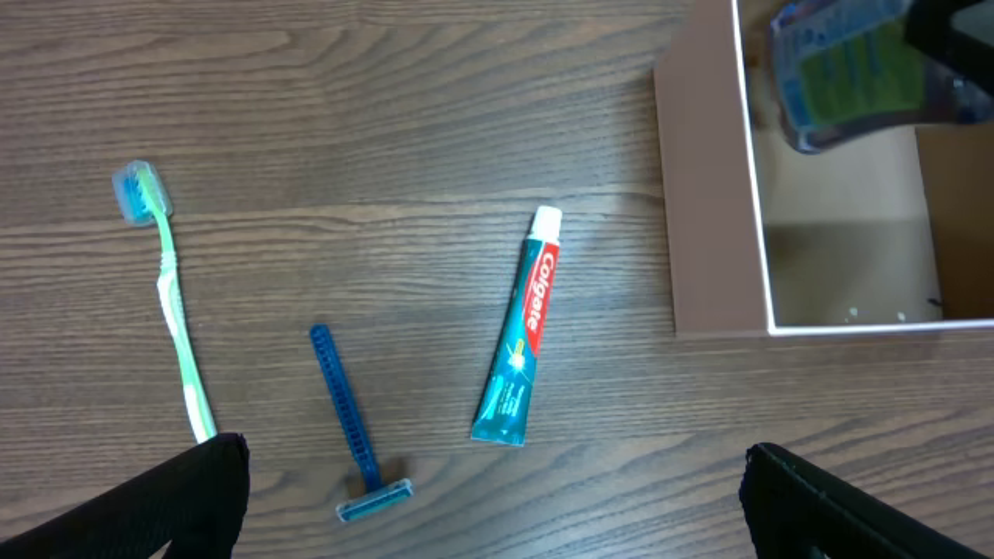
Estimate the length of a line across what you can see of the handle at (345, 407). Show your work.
True size ≈ 10.4 cm
Endpoints: (316, 325), (375, 488)
Size in pixels = √((375 − 316)² + (488 − 325)²) = 173 px
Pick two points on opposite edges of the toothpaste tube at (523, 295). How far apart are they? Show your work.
True size ≈ 14.4 cm
Endpoints: (497, 442), (540, 207)
Size in pixels = √((540 − 497)² + (442 − 207)²) = 239 px
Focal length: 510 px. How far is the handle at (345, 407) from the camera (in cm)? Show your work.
Distance from the camera = focal length × true size ÷ size in pixels = 510 × 10.4 ÷ 173 = 30.7 cm
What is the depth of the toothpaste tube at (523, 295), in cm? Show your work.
Distance from the camera = focal length × true size ÷ size in pixels = 510 × 14.4 ÷ 239 = 30.7 cm
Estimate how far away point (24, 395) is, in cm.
29.8
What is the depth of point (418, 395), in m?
0.310
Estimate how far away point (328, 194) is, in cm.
32.3
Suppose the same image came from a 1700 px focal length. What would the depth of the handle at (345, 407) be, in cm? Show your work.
Distance from the camera = focal length × true size ÷ size in pixels = 1700 × 10.4 ÷ 173 = 102.2 cm
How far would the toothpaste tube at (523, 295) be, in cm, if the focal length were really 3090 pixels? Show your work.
Distance from the camera = focal length × true size ÷ size in pixels = 3090 × 14.4 ÷ 239 = 186.2 cm
